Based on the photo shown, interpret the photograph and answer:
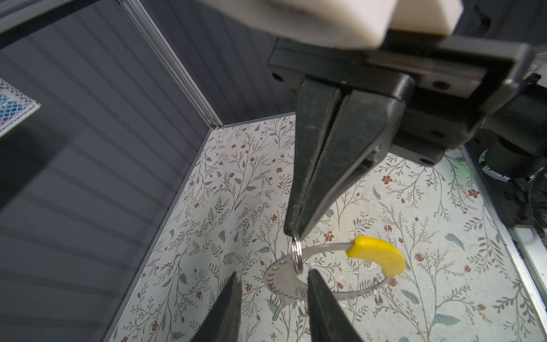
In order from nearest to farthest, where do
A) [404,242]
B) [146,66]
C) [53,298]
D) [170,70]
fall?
[404,242] → [53,298] → [146,66] → [170,70]

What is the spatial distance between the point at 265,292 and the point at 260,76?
564mm

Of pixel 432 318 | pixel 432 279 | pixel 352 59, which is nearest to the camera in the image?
pixel 352 59

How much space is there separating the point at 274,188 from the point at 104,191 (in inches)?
16.10

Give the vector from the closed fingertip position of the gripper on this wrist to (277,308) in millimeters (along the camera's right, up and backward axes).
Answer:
(8, -173, -241)

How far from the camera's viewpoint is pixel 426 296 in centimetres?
27.8

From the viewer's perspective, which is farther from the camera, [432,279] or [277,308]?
[277,308]

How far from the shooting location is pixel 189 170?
669 mm

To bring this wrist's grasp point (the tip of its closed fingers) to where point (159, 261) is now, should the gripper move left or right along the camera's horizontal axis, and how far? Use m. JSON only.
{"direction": "left", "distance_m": 0.289}

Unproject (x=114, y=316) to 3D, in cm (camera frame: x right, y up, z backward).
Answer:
(-38.6, -32.8, -46.3)

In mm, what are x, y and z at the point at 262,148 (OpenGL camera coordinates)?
(-35, 66, -591)

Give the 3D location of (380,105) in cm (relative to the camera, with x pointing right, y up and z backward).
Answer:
(4.2, 2.5, -7.7)

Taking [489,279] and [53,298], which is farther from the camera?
[53,298]

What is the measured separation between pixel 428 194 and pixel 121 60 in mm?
771

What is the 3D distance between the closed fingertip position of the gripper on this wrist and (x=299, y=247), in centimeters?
2.4

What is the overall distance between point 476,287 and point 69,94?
0.793 metres

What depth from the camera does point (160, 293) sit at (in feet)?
1.417

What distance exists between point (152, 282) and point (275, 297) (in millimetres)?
312

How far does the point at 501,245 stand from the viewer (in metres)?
0.279

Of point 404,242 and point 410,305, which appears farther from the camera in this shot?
point 404,242

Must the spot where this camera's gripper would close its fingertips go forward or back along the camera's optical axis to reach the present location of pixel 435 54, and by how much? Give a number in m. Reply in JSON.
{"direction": "back", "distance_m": 0.021}

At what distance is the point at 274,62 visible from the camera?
0.102m

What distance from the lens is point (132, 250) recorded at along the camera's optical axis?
0.510 metres

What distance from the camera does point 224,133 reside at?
2.341 ft

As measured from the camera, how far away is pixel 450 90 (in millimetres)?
77

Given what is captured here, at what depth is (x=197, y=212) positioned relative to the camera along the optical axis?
53.5 cm
